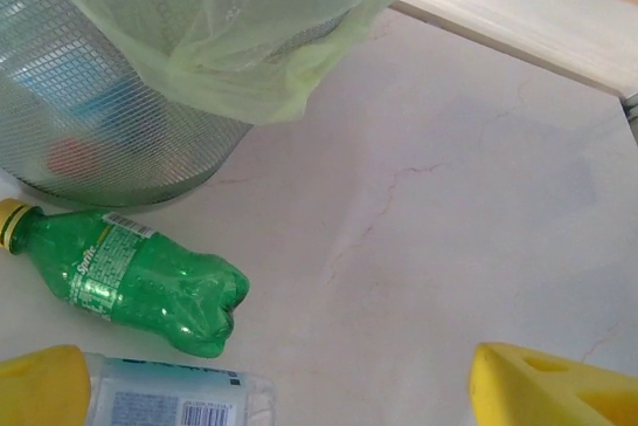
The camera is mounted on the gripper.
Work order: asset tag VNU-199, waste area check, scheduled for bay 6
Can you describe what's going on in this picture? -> A mesh bin lined with a pale green bag stands on a light, marble-look surface, with a green Sprite bottle lying beside it. A clear plastic item with a barcode label is at the bottom edge, and two yellow gripper fingers reach in from the lower corners.
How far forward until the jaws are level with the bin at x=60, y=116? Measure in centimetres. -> Approximately 13.8 cm.
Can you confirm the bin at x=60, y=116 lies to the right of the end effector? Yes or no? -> no
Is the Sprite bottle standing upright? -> No, it's lying on its side.
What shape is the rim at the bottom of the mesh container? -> It is rounded, curving like part of a circle.
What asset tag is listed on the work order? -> VNU-199
